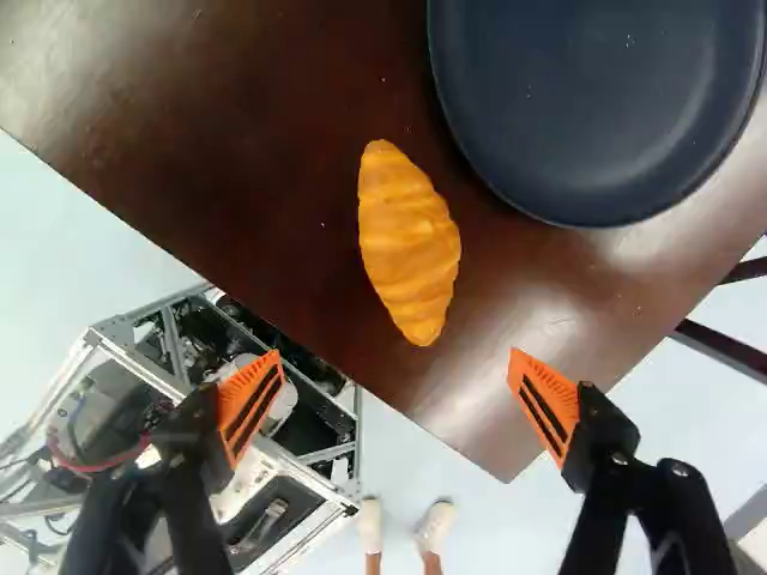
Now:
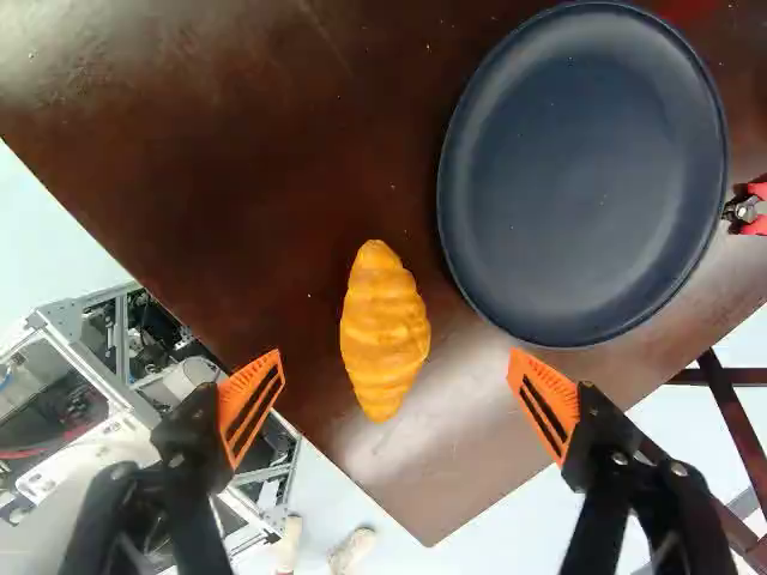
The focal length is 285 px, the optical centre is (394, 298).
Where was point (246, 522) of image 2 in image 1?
[324, 499]
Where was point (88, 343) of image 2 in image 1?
[144, 352]
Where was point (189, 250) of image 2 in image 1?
[197, 201]
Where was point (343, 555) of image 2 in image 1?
[426, 530]
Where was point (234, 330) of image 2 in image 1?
[258, 276]
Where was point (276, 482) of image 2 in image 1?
[344, 459]
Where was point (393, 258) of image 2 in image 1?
[399, 154]
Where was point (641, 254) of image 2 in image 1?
[686, 99]
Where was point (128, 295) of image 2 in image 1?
[172, 306]
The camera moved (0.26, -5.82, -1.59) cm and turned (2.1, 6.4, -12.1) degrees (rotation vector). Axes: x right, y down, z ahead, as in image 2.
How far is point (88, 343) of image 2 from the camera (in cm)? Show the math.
Match in image 1: (144, 352)
Lens distortion: too large to triangulate
Estimated depth ≈ 47.2 cm
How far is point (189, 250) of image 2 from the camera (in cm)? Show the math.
Match in image 1: (197, 201)
Lens distortion: small
Without the rotation = (197, 201) rotated by (-2.1, -6.4, 12.1) degrees = (176, 160)
Disparity in y = 160 − 250 = -90 px
Pixels from centre = 160 − 298 = -138 px
Depth = (focal length × move down − pixels from centre × move ahead) ÷ disparity = (285 × (-5.82) − (-138) × (-1.59)) ÷ (-90) = (-1658.7 − 219.42) ÷ (-90) = -1878.12 ÷ (-90) = 20.9 cm
